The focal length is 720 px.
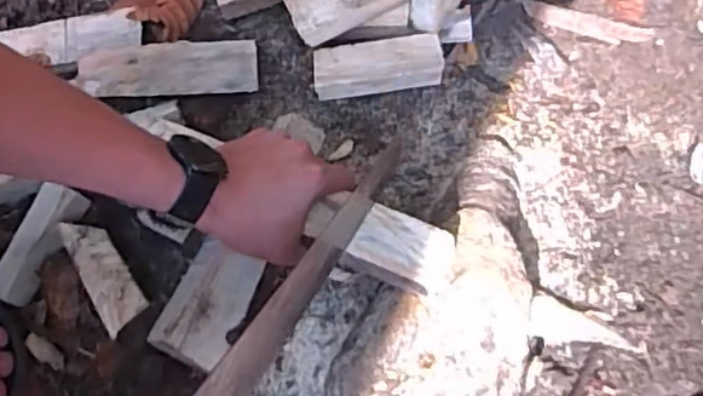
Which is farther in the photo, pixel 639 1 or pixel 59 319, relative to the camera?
pixel 639 1

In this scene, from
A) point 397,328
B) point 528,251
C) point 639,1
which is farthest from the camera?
point 639,1

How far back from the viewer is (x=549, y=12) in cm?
65.6

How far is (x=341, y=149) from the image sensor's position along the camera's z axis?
2.003ft

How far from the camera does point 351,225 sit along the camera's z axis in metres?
0.511

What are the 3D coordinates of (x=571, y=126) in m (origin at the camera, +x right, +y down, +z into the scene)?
(0.180, -0.062, 0.631)

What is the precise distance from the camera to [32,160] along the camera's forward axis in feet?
1.327

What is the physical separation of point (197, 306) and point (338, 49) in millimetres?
250

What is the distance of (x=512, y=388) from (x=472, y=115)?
8.62 inches

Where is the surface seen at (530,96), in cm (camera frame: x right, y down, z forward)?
(15.0, -8.9, 63.8)

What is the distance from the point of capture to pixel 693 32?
666 millimetres

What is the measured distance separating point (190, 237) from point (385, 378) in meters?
0.188

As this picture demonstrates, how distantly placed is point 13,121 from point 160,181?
107mm

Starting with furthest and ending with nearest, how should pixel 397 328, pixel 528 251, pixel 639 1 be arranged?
pixel 639 1 → pixel 528 251 → pixel 397 328

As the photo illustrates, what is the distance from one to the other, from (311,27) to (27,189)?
10.91 inches

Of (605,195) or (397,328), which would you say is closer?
(397,328)

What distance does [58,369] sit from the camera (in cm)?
53.8

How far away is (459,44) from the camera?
642 mm

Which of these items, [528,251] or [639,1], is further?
[639,1]

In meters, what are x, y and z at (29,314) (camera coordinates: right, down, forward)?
(-0.251, 0.090, 0.542)

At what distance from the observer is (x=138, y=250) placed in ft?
1.896

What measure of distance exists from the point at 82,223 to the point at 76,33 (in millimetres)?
180

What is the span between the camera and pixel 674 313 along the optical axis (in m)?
0.582
